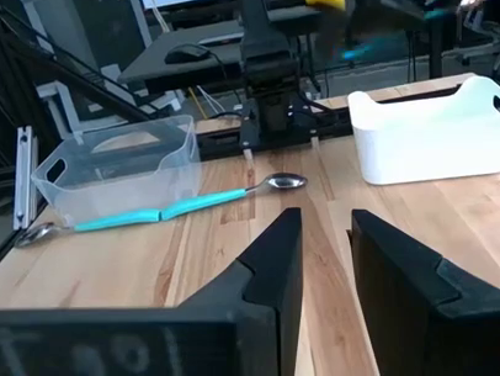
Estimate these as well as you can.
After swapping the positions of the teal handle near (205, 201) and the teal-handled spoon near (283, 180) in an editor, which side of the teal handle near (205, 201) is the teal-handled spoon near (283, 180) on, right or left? Left
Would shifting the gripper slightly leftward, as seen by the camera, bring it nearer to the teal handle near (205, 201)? Yes
